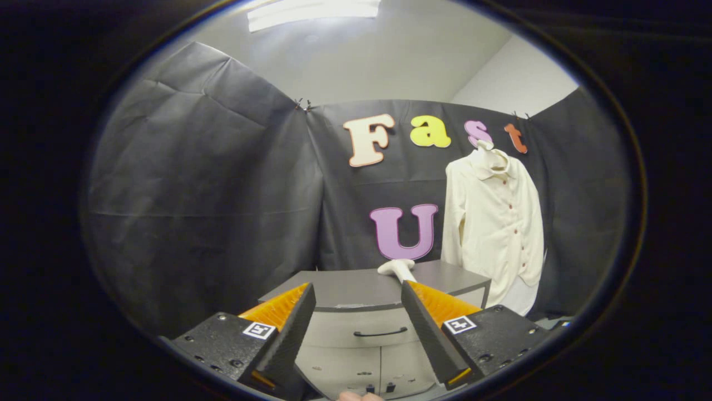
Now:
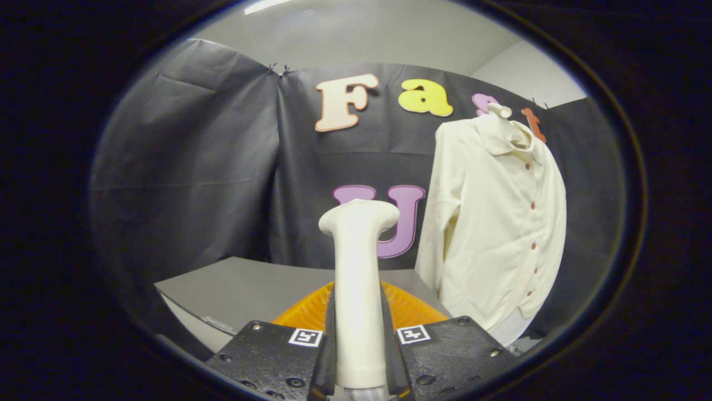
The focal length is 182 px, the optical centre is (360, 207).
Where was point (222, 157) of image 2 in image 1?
[283, 189]
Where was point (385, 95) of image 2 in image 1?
[400, 132]
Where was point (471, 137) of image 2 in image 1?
[468, 171]
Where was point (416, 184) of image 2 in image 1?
[431, 202]
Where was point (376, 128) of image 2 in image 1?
[397, 162]
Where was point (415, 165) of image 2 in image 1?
[429, 188]
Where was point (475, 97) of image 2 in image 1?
[467, 124]
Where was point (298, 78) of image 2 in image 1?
[323, 115]
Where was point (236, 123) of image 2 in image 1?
[286, 159]
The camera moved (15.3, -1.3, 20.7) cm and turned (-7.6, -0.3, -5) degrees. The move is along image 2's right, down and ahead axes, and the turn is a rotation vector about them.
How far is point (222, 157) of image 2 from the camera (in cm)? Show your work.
In image 1: (283, 189)
Lens distortion: too large to triangulate
Estimated depth ≈ 43.0 cm
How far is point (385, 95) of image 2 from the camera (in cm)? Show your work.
In image 1: (400, 132)
Lens distortion: too large to triangulate
Estimated depth ≈ 63.2 cm
